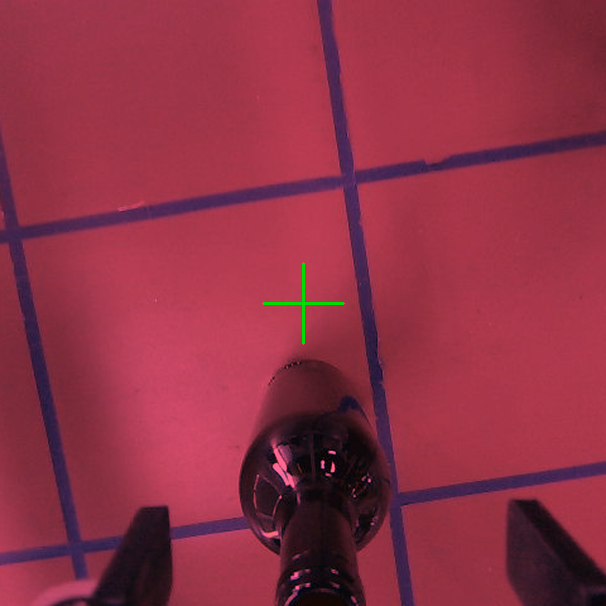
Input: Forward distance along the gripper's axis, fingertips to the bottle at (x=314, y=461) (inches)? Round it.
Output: 4 inches
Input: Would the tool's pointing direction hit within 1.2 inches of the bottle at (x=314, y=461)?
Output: yes
